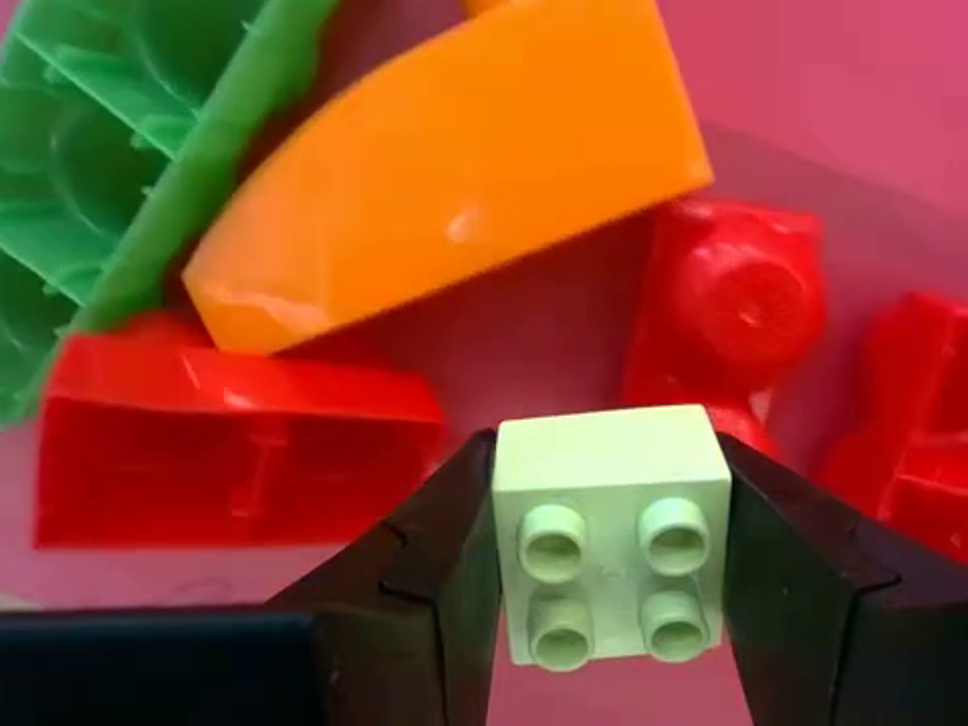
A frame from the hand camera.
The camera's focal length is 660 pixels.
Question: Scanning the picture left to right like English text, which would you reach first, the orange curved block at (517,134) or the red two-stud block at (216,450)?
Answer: the red two-stud block

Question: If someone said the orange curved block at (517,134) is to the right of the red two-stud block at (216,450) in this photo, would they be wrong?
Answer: no

